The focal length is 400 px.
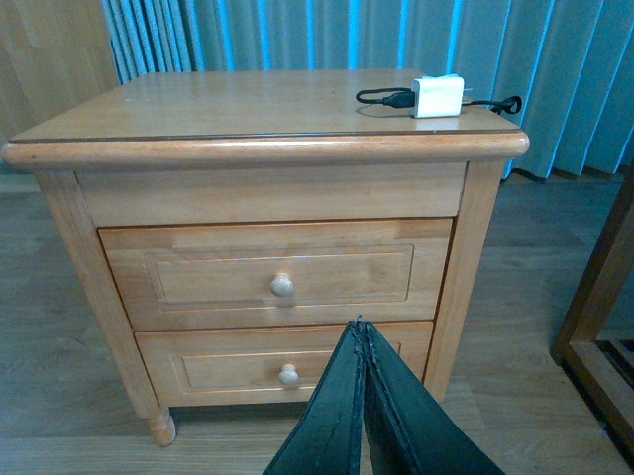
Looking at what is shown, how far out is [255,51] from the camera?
1.356 m

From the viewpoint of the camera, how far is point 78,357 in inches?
30.97

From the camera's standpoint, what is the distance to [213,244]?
1.371 feet

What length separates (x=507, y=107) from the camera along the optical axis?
0.465m

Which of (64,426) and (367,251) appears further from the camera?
(64,426)

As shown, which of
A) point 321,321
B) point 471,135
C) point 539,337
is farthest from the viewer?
point 539,337

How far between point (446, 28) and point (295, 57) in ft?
1.729

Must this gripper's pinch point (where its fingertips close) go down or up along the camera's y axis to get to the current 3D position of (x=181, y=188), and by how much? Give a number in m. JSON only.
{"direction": "up", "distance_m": 0.075}

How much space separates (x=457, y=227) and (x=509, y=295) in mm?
657

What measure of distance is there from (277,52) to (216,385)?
1.196 metres

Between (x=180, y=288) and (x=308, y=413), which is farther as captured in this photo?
(x=180, y=288)

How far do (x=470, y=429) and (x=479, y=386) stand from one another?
0.100 metres

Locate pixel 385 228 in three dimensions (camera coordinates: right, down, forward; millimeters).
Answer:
(73, -15, 421)

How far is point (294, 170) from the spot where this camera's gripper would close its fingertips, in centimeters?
29.4

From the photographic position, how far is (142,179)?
0.375m

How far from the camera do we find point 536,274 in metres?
1.060

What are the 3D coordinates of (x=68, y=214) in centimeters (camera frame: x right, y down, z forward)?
(-24.9, -2.8, 39.2)

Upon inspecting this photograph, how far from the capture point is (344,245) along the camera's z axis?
1.408 ft

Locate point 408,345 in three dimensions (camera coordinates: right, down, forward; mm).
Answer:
(121, 137, 522)

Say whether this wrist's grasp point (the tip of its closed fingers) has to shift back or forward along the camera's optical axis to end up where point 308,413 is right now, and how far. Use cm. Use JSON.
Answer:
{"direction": "back", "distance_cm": 3.2}

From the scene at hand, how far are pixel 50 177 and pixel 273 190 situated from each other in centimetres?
21.0

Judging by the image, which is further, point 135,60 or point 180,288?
point 135,60

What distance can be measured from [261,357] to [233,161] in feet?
0.897

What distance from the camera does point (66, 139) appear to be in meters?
0.349

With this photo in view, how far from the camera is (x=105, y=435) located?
2.089 feet

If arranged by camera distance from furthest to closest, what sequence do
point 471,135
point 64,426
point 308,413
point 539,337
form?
point 539,337
point 64,426
point 471,135
point 308,413

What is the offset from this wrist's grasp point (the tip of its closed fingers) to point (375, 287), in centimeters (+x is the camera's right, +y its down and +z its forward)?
(6.1, 3.0, 36.4)
